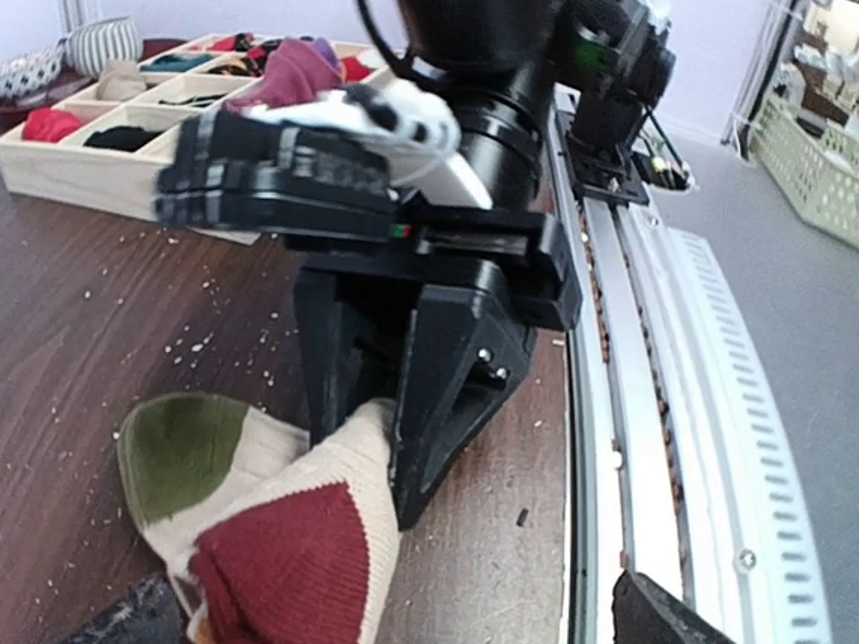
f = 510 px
offset to the sock at pixel (48, 125), gripper frame: left: 292 mm, up: 118 mm and forward: 310 mm
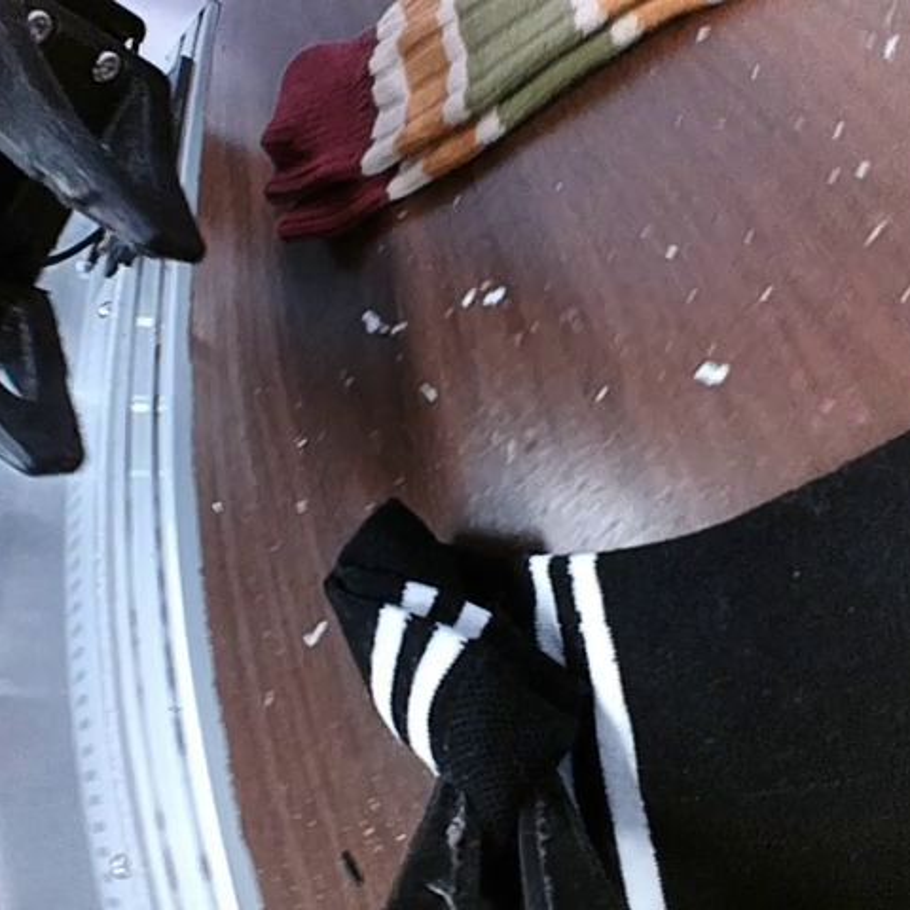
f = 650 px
offset to the black sock at pixel (831, 711), gripper frame: right: 39 mm, up: 31 mm and back: 15 mm
